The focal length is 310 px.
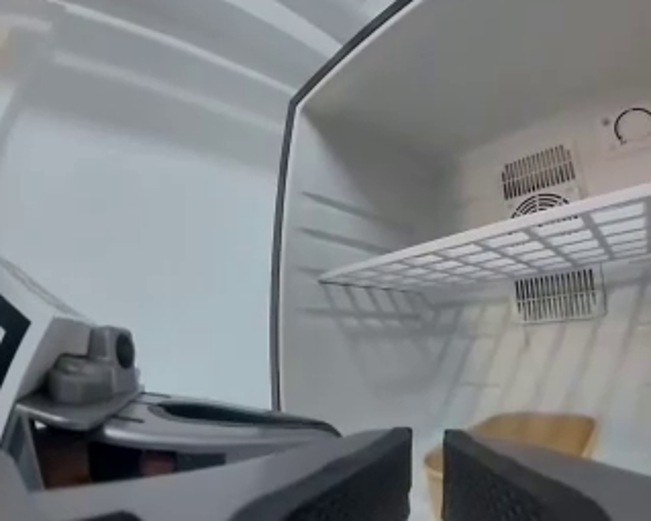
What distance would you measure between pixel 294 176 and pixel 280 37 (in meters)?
0.879

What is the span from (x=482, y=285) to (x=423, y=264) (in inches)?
5.50

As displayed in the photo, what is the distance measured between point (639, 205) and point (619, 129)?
20.7cm

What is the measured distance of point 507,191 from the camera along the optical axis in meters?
0.324

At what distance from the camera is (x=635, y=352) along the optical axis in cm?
17.6

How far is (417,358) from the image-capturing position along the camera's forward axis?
36.7cm

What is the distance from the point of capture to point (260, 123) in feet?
3.159

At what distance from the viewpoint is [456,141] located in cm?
36.6

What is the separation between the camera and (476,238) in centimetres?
17.1

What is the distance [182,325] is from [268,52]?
858mm

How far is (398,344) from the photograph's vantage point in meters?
0.358

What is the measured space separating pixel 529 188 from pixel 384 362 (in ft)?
0.876

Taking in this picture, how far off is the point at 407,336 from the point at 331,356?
0.363 ft

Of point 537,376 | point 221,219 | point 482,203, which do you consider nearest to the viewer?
point 537,376

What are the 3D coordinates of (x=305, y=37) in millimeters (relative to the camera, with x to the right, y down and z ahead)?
(-111, -735, 960)

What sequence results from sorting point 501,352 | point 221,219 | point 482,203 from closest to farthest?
1. point 501,352
2. point 482,203
3. point 221,219

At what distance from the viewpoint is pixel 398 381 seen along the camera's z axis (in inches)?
13.57

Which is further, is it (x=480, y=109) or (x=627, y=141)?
(x=480, y=109)

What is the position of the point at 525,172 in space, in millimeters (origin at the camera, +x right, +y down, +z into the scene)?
(227, -111, 305)

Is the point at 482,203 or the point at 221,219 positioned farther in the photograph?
the point at 221,219

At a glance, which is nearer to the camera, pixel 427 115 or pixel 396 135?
pixel 427 115

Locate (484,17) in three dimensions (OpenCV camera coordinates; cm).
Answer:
(11.4, -21.0, 20.1)

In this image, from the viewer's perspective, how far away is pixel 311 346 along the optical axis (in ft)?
0.990
